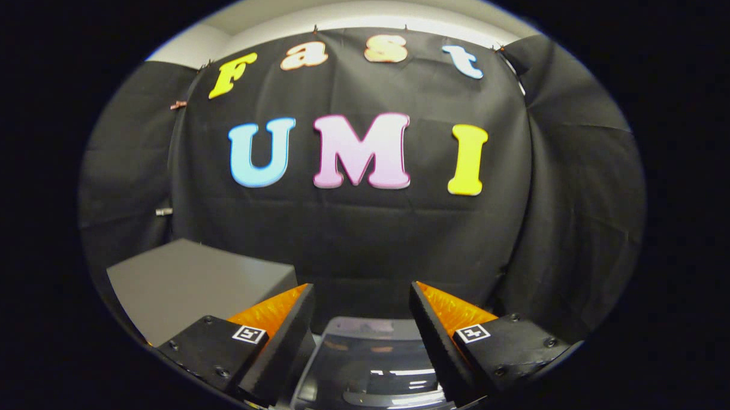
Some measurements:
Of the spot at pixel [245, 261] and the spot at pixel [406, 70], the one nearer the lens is the spot at pixel [245, 261].
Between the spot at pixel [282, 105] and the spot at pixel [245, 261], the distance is 710mm.
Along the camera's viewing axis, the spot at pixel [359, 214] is 719mm out.
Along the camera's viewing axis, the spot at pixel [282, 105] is 671mm out.
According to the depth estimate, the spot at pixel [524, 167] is 643mm from the camera.
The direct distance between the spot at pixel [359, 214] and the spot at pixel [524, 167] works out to 764mm.
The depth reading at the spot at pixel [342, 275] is 758mm.
